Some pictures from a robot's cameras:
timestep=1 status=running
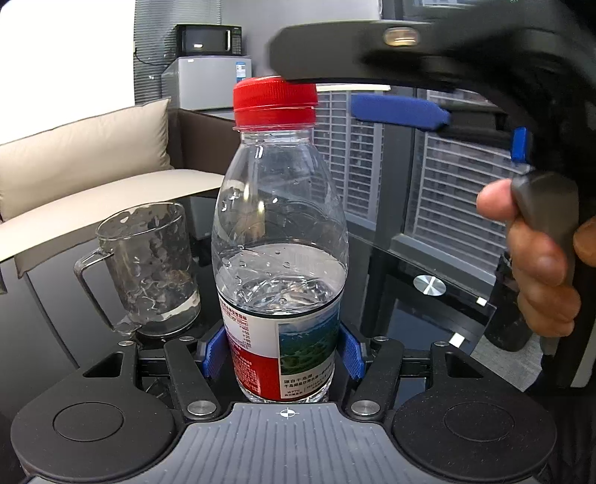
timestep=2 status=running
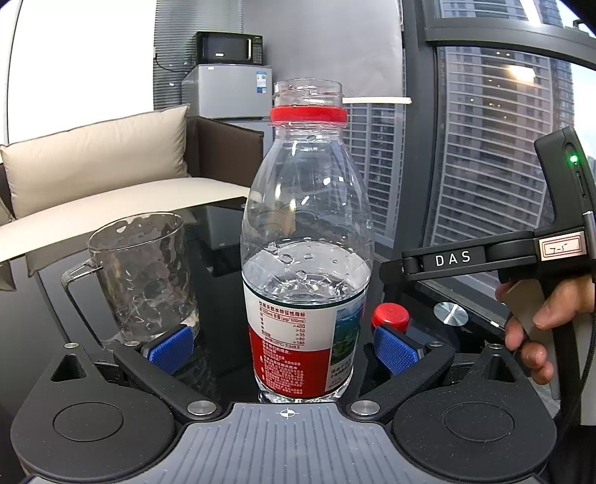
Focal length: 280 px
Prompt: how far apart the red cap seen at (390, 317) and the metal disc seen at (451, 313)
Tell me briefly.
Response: About 3.2 in apart.

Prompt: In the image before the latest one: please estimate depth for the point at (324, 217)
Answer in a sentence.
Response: I'd estimate 3.8 in.

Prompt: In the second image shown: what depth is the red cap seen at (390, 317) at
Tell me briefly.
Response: Around 9.2 in.

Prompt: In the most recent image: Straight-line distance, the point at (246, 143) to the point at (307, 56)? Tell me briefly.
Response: Around 33.7 in.

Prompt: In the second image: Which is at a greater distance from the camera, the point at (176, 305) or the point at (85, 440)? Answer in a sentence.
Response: The point at (176, 305) sits farther back.

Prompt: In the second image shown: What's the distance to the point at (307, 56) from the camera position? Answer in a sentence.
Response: I'd say 50.1 in.

